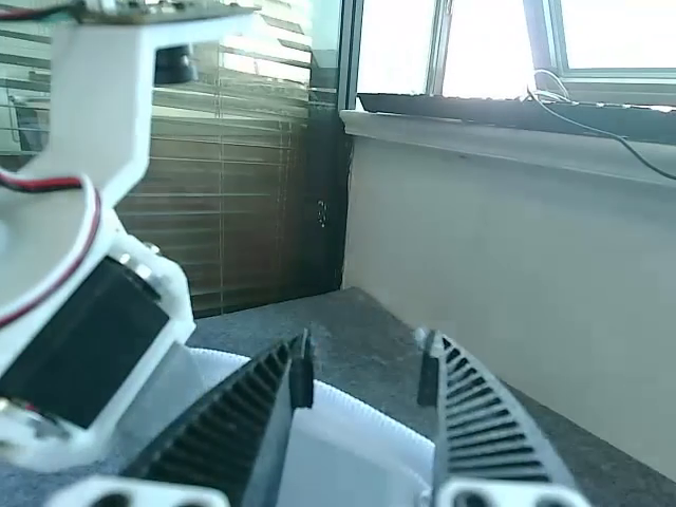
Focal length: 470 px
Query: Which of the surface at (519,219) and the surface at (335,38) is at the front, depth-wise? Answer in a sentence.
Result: The surface at (519,219) is closer to the camera.
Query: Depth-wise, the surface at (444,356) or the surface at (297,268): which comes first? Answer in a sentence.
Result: It's the surface at (444,356).
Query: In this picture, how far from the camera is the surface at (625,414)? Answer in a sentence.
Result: It's roughly 427 millimetres from the lens.
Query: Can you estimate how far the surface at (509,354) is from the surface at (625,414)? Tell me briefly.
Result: 122 millimetres or so.
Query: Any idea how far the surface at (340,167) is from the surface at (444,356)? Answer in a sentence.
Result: I get 602 millimetres.
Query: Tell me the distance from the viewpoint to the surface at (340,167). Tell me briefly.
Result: Looks like 695 millimetres.
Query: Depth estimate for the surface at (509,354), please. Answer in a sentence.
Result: That's 518 millimetres.
